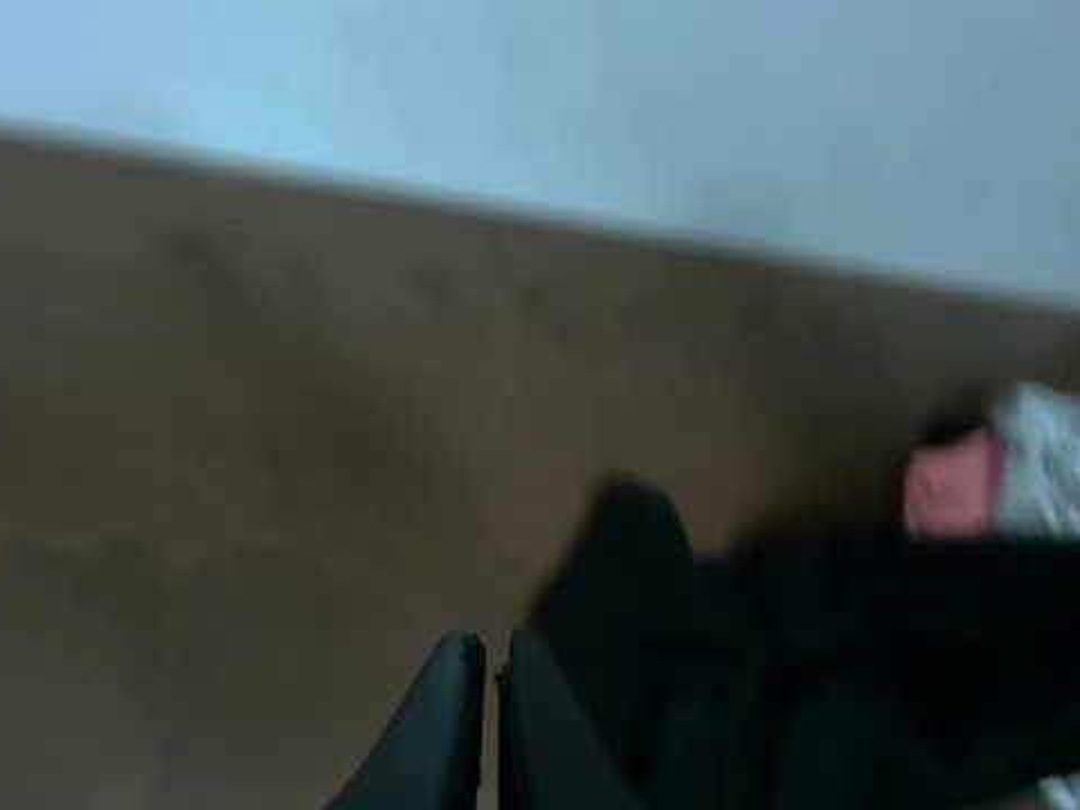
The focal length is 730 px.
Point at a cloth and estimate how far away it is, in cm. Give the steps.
Pixel: (955, 471)
Opposite edges: (905, 484), (997, 484)
Size in pixels = 997 - 905 = 92 px
True size ≈ 7.9 cm
Distance from the camera = focal length × true size / size in pixels = 730 × 7.9 / 92 = 62.7 cm
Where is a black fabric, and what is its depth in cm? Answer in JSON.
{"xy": [833, 676], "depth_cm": 48.4}
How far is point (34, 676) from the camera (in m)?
0.411
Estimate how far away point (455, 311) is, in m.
0.627
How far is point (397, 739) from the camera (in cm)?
6.6
